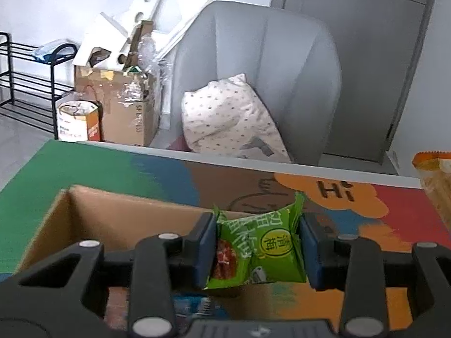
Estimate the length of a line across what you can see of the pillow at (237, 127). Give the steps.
Actual size: about 24.6 cm
Edge pixels: (189, 148), (269, 114)
Size in pixels = sqrt((269 - 189)^2 + (148 - 114)^2) = 87 px
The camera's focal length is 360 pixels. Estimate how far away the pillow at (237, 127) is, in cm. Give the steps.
Depth = focal length * actual size / size in pixels = 360 * 24.6 / 87 = 101.8 cm
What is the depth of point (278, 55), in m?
1.050
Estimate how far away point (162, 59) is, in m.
1.790
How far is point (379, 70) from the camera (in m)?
1.969
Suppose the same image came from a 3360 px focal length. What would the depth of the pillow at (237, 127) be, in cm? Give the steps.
Depth = focal length * actual size / size in pixels = 3360 * 24.6 / 87 = 950.1 cm
